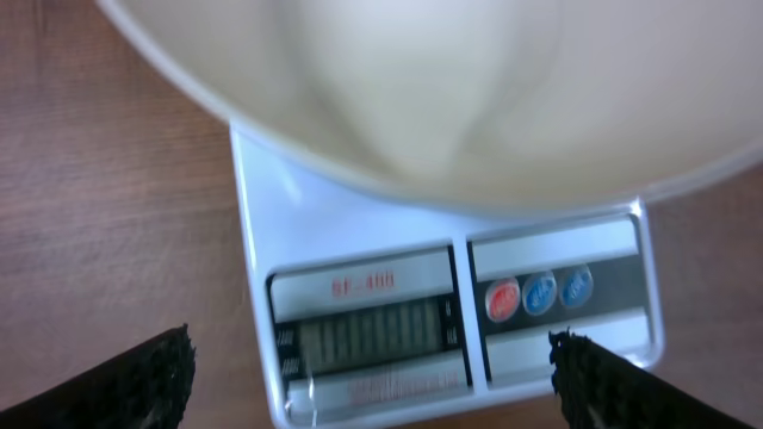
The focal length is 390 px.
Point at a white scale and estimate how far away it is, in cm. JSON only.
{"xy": [411, 297], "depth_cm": 13.9}
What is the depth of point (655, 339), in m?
0.147
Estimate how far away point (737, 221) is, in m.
0.174
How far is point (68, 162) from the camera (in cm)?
15.7
